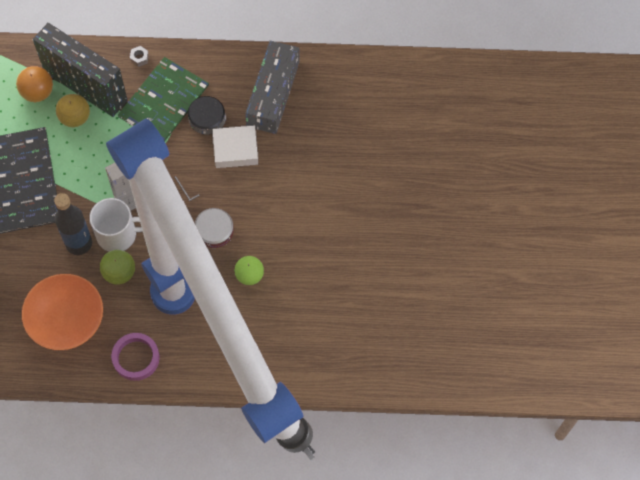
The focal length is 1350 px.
Input: I'd like the distance from the camera to the bottle seen at (72, 226). In meters, please. Just the number.
Output: 2.83
Input: Which one is closer to the lens, the can seen at (215, 227) or the spot at pixel (281, 452), in this image?
Output: can seen at (215, 227)
Input: If you stretched a string from the bowl seen at (62, 311) straight to the can seen at (215, 227), how long would it be, in meters? Just the number.
Output: 0.38
